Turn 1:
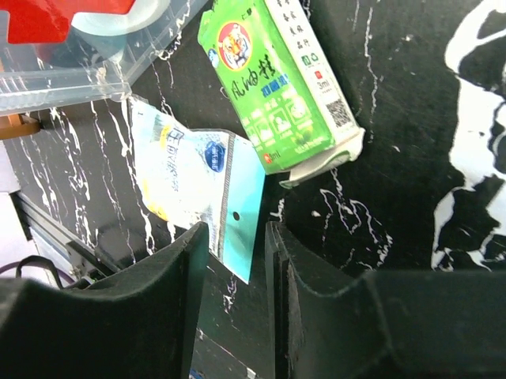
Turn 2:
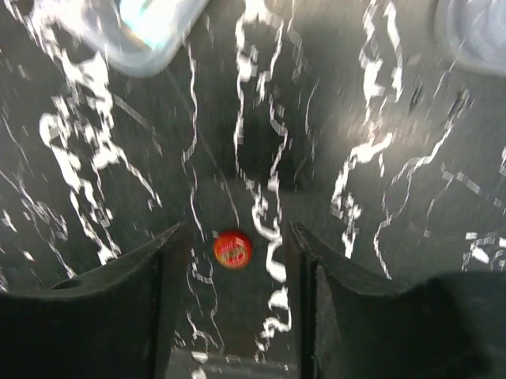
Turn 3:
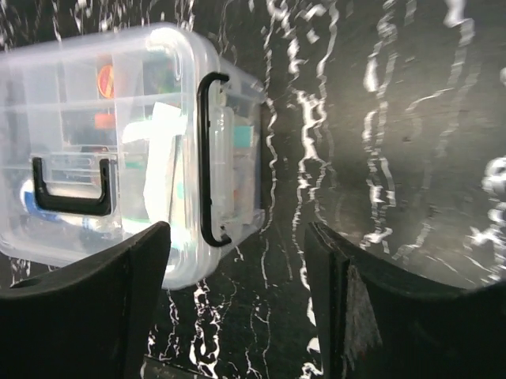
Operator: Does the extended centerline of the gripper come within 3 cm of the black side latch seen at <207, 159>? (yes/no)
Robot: Yes
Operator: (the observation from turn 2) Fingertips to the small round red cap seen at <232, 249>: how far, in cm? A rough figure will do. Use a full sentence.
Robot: From the fingertips, the distance to the small round red cap seen at <232, 249> comes to 7 cm.
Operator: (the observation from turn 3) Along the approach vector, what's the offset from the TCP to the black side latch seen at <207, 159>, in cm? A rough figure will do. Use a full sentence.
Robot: The approach depth from the fingertips to the black side latch seen at <207, 159> is about 5 cm.
